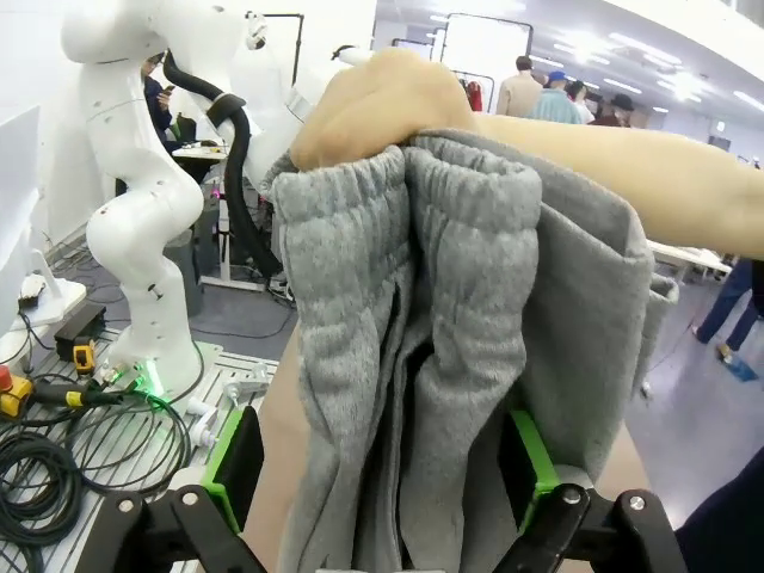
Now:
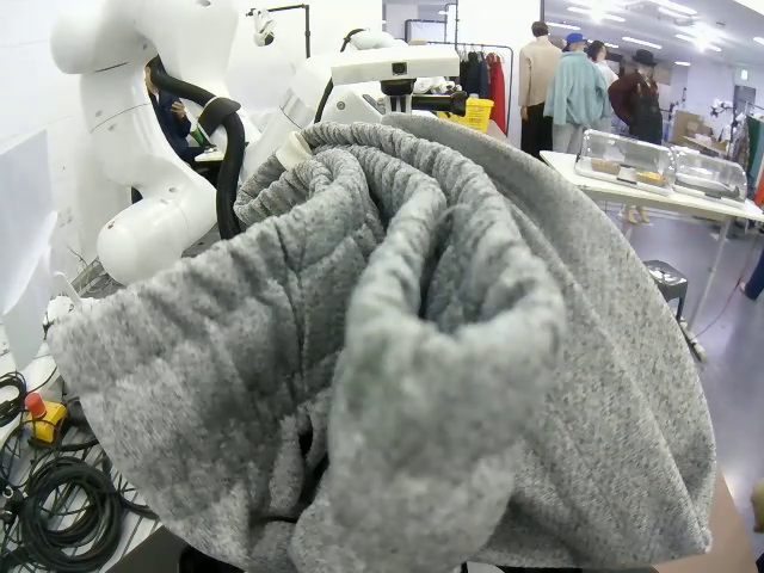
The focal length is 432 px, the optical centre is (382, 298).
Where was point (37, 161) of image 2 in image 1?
[28, 137]
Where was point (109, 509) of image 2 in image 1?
[70, 485]
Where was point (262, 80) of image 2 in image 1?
[247, 83]
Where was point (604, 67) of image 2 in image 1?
[582, 107]
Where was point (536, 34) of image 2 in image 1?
[520, 68]
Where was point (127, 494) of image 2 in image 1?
[88, 473]
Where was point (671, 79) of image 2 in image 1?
[647, 124]
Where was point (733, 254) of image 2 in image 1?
[688, 298]
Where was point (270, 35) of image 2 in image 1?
[262, 39]
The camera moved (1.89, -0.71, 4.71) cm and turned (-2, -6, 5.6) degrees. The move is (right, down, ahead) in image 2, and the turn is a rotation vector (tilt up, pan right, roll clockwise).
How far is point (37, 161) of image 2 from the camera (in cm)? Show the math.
Same point in image 1: (28, 137)
Lens distortion: too large to triangulate
Estimated depth ≈ 76.0 cm
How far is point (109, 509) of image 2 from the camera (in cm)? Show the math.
Same point in image 1: (70, 485)
Lens distortion: too large to triangulate
Estimated depth ≈ 52.5 cm
